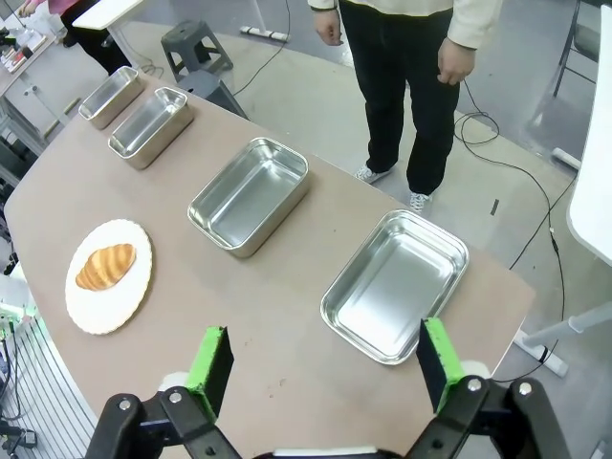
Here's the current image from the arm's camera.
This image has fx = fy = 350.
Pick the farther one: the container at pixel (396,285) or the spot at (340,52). The spot at (340,52)
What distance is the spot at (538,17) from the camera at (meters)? 1.930 meters
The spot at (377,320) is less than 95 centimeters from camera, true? Yep
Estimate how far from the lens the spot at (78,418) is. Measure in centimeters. 60.5 centimeters
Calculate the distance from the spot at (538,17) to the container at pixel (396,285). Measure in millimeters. 2949 millimeters
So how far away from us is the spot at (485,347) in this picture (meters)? 0.402 meters
